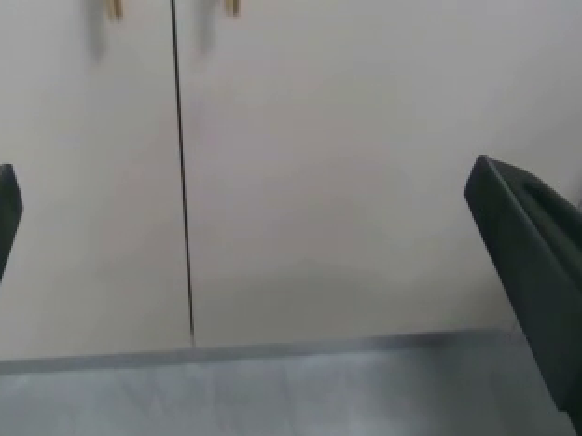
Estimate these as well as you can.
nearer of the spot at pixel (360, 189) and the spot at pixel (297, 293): the spot at pixel (360, 189)
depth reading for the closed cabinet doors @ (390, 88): 50 centimeters
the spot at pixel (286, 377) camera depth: 80 centimeters
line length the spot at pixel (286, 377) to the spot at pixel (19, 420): 34 centimeters
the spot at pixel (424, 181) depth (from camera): 58 centimeters
